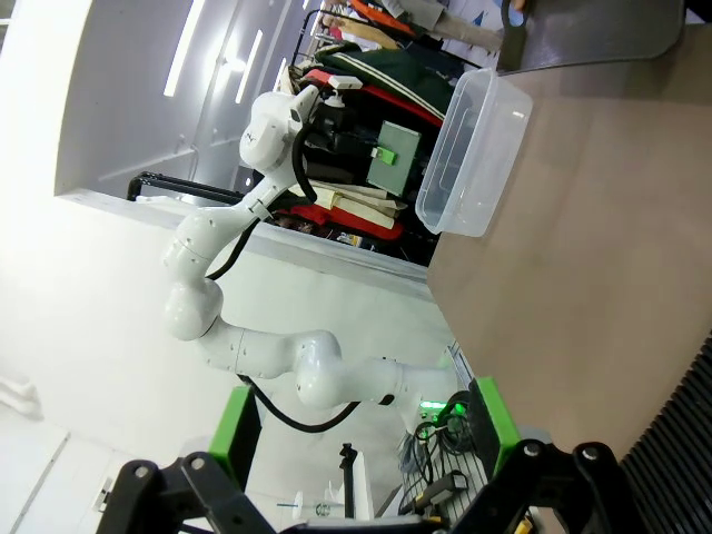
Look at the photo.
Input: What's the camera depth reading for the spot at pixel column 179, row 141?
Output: Somewhere near 11.6 ft.
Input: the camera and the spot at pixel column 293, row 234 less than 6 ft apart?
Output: nope
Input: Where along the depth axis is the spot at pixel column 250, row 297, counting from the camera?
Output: I'd say 6.6 ft.
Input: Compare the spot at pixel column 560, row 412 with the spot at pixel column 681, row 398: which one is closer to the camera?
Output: It looks like the spot at pixel column 681, row 398 is nearer.
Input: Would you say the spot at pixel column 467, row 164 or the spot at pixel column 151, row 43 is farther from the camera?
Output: I think the spot at pixel column 151, row 43.
